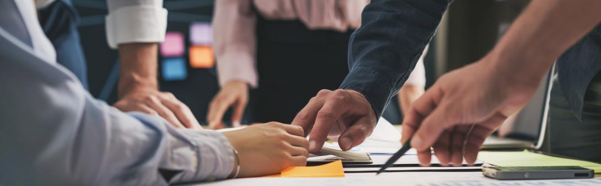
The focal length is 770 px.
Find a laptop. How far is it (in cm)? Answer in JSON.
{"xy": [525, 122], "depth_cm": 190.3}
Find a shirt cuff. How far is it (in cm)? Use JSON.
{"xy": [207, 157], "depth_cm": 87.8}
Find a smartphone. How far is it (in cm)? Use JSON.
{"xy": [537, 172], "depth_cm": 91.7}
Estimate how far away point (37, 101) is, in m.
0.76
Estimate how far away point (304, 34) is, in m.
1.72
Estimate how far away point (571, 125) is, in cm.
130.7
